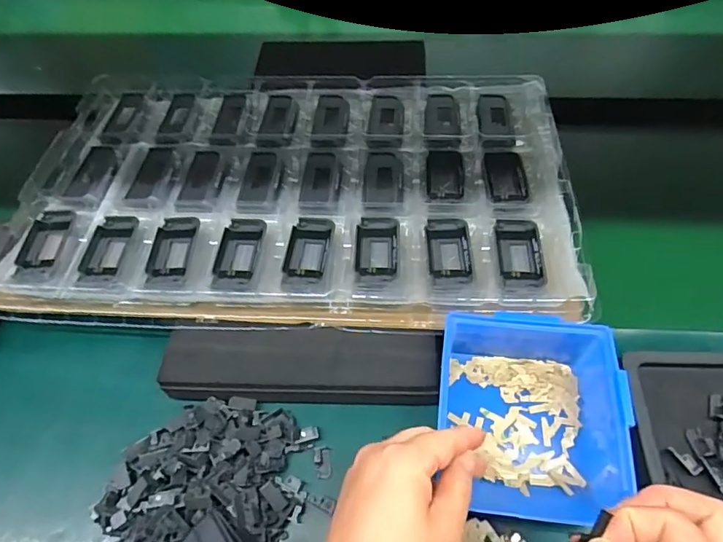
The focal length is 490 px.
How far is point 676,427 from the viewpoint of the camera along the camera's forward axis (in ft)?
1.191

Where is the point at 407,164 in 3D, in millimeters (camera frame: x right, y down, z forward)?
(46, -105, 484)

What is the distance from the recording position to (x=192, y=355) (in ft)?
1.304

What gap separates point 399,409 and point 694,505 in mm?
228

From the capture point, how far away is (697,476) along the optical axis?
1.112 feet

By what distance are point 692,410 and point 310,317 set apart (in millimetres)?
304

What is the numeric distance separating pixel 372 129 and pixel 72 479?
412 millimetres

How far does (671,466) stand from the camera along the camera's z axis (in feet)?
1.132

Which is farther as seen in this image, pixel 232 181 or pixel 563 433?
pixel 232 181

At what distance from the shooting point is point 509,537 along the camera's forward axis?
33.9cm

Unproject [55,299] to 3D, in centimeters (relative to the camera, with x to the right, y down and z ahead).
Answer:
(-25.0, 2.4, 41.1)

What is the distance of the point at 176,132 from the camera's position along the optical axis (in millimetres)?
531

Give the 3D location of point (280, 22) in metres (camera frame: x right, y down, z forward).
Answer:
(-0.140, -0.435, 0.863)

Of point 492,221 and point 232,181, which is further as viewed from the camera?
point 232,181

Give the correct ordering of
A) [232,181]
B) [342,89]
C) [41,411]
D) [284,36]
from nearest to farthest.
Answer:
[41,411] → [232,181] → [342,89] → [284,36]

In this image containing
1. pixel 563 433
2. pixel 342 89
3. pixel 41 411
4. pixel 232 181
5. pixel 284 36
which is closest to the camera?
pixel 563 433

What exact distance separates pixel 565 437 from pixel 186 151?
1.447 feet

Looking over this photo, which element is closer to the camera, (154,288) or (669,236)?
(154,288)

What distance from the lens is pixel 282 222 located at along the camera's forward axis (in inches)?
17.52

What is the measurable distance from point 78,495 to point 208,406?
112 millimetres

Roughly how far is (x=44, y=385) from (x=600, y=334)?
17.61 inches

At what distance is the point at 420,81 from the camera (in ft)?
1.794

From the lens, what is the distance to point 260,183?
478 millimetres
